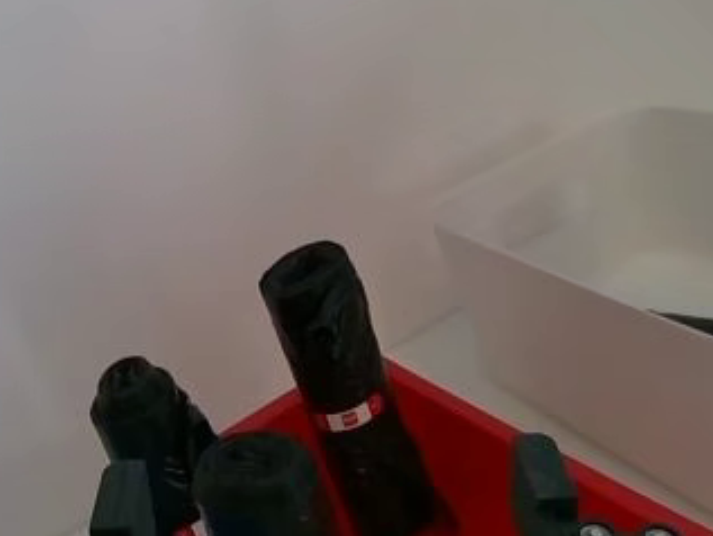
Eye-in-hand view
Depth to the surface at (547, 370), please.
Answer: It's 0.513m away.
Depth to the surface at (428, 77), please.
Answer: It's 0.606m away.
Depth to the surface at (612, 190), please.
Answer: It's 0.624m away.
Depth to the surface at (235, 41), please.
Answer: It's 0.524m away.
